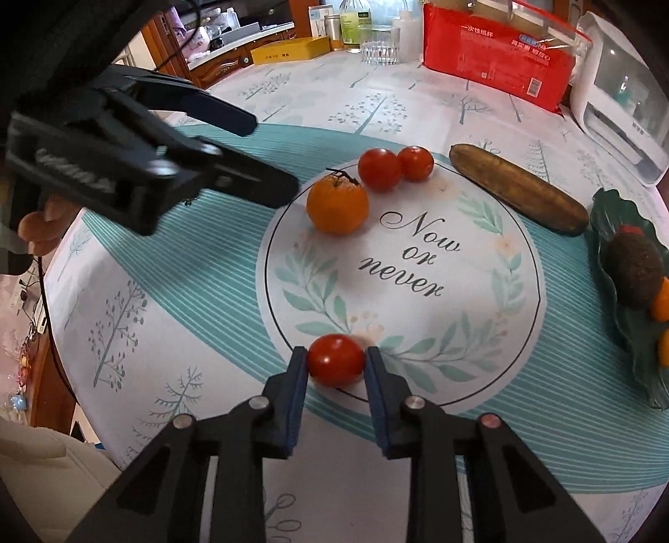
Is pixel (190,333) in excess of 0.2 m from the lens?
no

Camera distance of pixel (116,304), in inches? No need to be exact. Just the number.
7

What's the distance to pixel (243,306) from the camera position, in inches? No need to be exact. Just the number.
6

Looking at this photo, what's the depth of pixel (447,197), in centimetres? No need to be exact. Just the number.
18

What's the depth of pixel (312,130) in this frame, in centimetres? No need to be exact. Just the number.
24

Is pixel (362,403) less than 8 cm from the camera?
no

